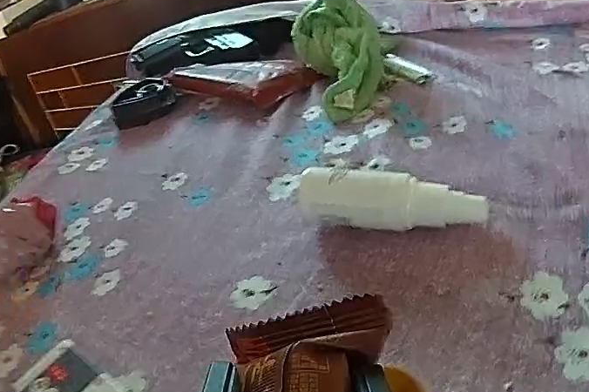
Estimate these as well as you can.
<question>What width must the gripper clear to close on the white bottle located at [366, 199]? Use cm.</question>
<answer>3.0 cm</answer>
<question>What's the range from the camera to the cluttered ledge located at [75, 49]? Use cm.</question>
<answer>99.8 cm</answer>
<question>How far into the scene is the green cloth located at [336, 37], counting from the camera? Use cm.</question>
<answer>43.3 cm</answer>
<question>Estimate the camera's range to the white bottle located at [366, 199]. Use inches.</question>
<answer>10.7 in</answer>
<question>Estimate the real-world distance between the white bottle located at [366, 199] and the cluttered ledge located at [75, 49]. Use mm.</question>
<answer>949 mm</answer>
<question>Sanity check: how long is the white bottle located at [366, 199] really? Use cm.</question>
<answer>10.0 cm</answer>
